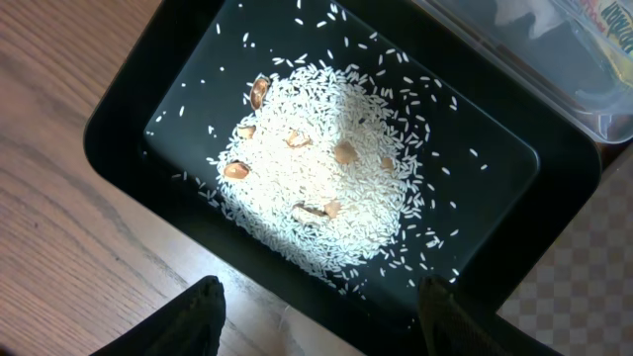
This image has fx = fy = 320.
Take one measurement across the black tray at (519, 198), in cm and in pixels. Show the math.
Actual size ~ 27.5 cm
Edge pixels: (153, 19), (524, 273)
Apparent size = sqrt((524 - 153)**2 + (273 - 19)**2) = 450 px
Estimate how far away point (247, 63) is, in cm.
22.4
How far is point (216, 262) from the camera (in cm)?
24.4
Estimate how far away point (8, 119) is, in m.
0.233
